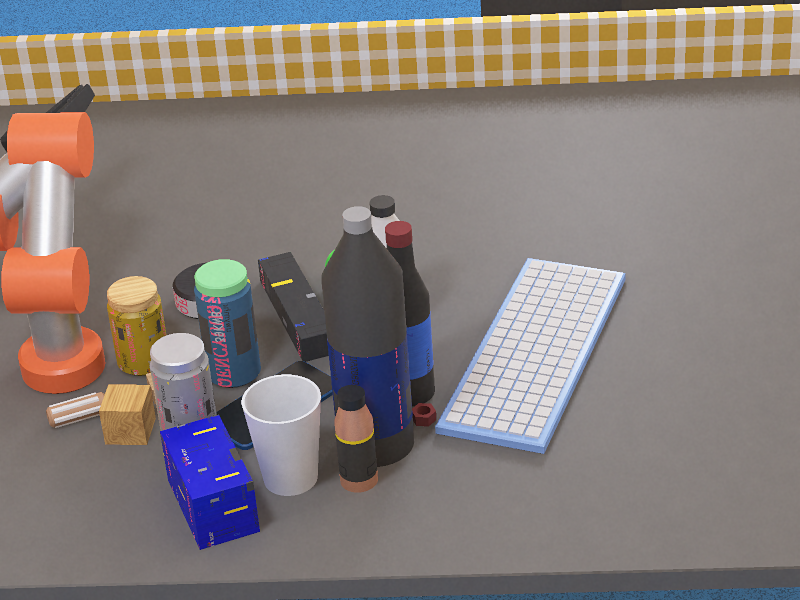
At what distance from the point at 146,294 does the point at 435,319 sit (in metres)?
0.365

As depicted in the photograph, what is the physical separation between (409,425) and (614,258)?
0.456m

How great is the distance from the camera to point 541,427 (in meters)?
2.157

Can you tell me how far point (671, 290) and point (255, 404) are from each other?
23.36 inches

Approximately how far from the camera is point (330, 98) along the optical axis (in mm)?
2847

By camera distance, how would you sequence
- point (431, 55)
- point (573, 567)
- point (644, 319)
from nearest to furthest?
point (573, 567), point (644, 319), point (431, 55)

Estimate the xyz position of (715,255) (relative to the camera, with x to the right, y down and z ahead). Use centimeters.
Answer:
(40.7, -5.7, 244.6)

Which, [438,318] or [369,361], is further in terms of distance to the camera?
[438,318]

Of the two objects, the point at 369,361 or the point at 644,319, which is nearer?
the point at 369,361

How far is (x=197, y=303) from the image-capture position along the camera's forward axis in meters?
2.220

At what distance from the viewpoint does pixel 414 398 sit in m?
2.220

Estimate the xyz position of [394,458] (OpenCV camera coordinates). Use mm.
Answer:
(-6, 179, 2141)

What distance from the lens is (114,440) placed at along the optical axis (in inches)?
86.51

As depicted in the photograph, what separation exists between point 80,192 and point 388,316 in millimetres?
790

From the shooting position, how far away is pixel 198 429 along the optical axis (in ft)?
6.881

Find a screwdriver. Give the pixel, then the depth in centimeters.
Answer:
(74, 410), 222.4 centimeters

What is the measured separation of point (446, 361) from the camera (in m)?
2.295

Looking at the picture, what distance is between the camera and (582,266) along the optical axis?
241.9 cm

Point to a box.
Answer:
(210,482)
